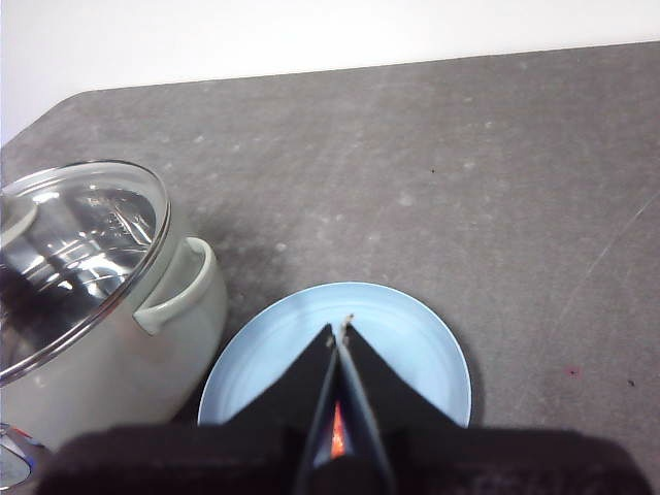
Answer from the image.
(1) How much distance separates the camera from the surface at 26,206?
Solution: approximately 0.334m
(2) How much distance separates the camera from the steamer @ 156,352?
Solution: approximately 0.321m
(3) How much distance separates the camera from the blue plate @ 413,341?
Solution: approximately 0.375m
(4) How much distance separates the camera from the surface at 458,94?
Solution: approximately 0.640m
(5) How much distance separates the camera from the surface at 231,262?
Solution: approximately 0.496m
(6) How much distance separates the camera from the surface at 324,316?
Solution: approximately 0.410m
